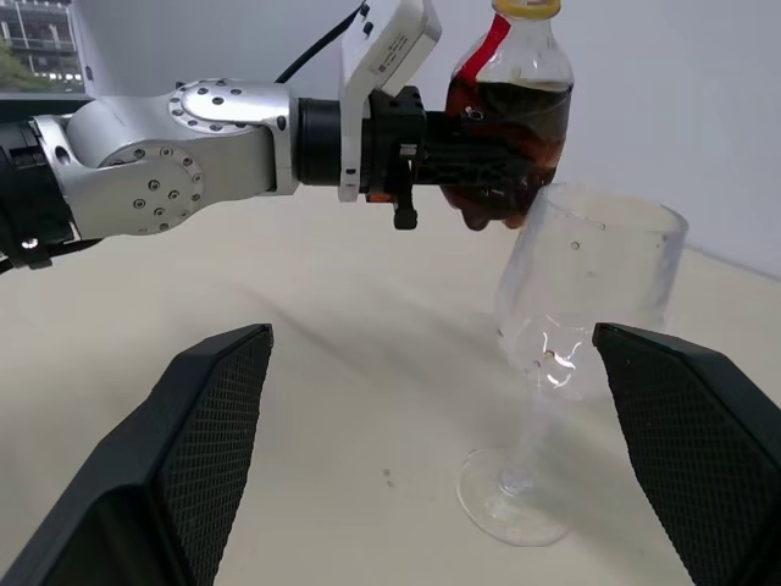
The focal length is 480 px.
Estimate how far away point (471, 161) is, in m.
0.28
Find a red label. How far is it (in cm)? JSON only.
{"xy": [500, 29], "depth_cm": 24.7}
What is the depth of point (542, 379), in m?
0.22
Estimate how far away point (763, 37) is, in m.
0.53
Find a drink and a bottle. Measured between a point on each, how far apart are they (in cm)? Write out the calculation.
Drink: pixel (527, 115), depth ≈ 26.4 cm
Bottle: pixel (510, 86), depth ≈ 25.5 cm
Gap in the image plane ≈ 1.7 cm
Depth gap = 26.4 − 25.5 = 0.9 cm
Total distance = √(gap in the image plane² + depth gap²) = √(1.7² + 0.9²) = 1.9 cm
